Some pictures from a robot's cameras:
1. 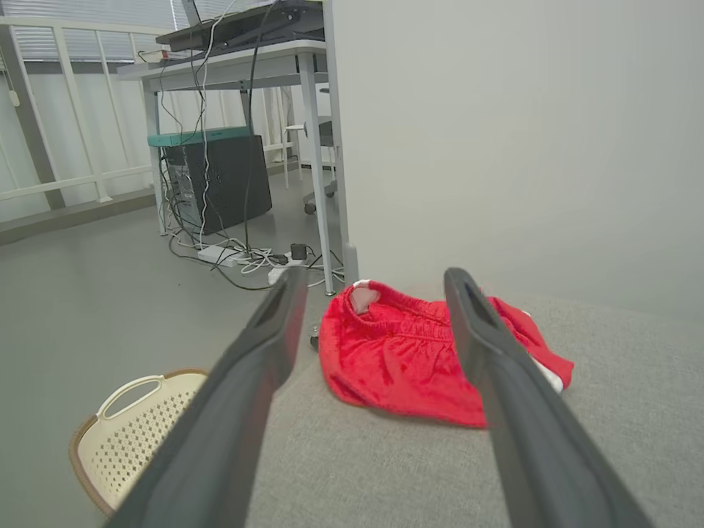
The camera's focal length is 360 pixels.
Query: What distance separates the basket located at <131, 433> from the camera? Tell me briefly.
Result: 2.0 ft from the camera.
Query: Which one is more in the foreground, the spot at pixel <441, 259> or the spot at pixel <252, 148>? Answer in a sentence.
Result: I'd say the spot at pixel <441, 259>.
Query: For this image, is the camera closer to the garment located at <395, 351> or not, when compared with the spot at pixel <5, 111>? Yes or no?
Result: Yes.
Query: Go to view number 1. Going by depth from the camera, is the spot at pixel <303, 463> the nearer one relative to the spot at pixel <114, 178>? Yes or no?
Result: Yes.
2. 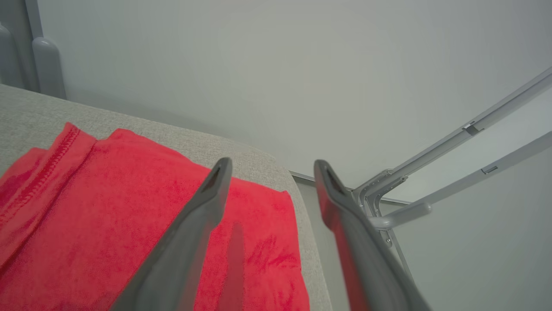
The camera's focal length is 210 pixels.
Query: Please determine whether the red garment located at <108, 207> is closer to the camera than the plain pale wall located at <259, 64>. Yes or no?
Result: Yes.
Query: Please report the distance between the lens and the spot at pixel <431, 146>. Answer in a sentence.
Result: Its depth is about 2.2 ft.
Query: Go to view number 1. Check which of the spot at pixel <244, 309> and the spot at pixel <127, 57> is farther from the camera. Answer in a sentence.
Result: The spot at pixel <127, 57> is further away.
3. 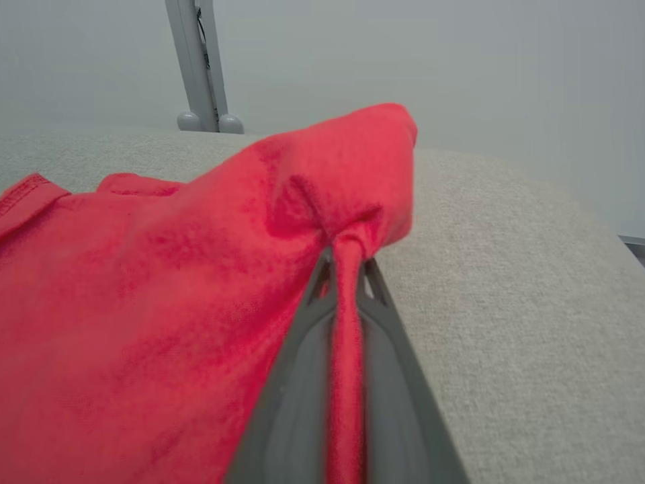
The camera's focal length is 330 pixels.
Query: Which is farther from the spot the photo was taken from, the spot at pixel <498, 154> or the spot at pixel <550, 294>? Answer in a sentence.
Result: The spot at pixel <498, 154> lies farther out.
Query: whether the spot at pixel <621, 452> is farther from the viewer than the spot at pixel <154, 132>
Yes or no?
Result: No.
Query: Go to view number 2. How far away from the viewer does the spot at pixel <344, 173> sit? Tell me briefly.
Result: 2.7 ft.
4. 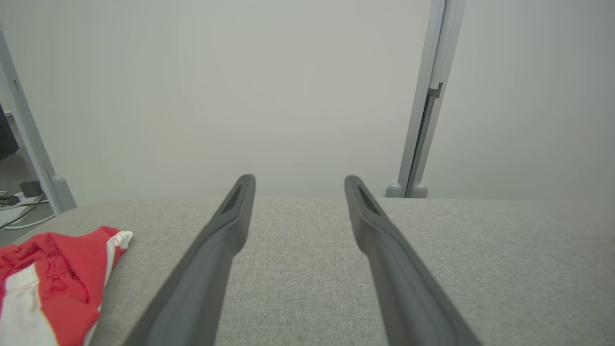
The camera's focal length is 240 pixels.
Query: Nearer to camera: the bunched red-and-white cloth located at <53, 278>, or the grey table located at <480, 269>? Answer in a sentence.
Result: The bunched red-and-white cloth is closest.
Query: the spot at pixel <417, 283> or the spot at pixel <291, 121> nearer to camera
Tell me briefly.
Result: The spot at pixel <417, 283>, I think.
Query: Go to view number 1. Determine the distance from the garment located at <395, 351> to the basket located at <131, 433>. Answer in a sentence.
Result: I'd say 1.7 ft.
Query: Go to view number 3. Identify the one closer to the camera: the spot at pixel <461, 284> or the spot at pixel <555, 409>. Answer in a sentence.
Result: That's the spot at pixel <555, 409>.
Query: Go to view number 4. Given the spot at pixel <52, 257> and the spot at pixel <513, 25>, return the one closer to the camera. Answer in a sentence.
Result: That would be the spot at pixel <52, 257>.
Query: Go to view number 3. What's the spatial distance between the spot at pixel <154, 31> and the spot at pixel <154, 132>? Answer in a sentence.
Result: It comes to 1.0 ft.
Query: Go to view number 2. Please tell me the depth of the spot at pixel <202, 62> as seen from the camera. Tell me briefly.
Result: Maybe 1.4 ft.
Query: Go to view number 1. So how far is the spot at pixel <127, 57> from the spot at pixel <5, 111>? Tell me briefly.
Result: 2.6 ft
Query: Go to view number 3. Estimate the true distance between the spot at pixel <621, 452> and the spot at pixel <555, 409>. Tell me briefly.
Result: Around 0.1 ft.
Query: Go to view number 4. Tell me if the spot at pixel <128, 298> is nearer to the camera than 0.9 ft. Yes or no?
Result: Yes.
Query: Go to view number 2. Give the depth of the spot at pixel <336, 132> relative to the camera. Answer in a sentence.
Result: The depth is 2.1 ft.
